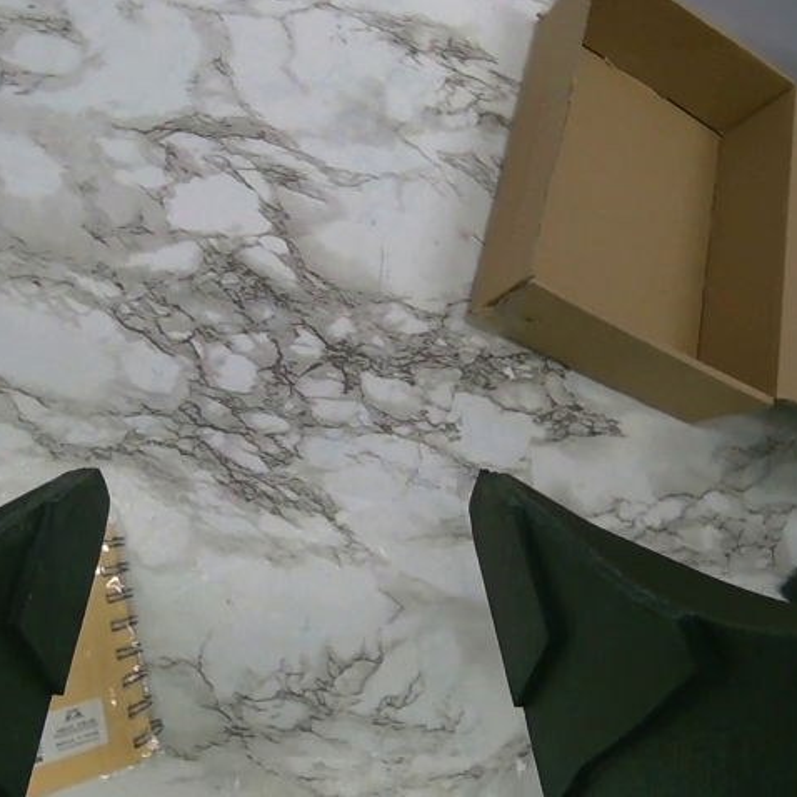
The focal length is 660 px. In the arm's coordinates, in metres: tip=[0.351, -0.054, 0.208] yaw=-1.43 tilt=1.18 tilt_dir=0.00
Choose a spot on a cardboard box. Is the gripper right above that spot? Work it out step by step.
Cardboard box: pixel (666, 254)
Going straight down, the gripper lands at: (182, 545)
Error right in the picture ≈ 0.335 m
Error up in the picture ≈ 0.212 m
Picture right, in the arm's axes = (cos(yaw), sin(yaw)) = (cos(-1.43), sin(-1.43)) = (0.140, -0.990)
Picture up, in the arm's axes = (-sin(yaw), cos(yaw)) = (0.990, 0.140)
Move = error right × picture right + error up × picture up = 0.335 × (0.140, -0.990) + 0.212 × (0.990, 0.140) = (0.257, -0.302) m
Goal = tip + move = (0.351, -0.054) + (0.257, -0.302) = (0.608, -0.356) m
Length of the move = √(0.257² + (-0.302)²) = 0.397 m
Lined up (within 0.02 m)? 0.397 ≥ 0.02, so no
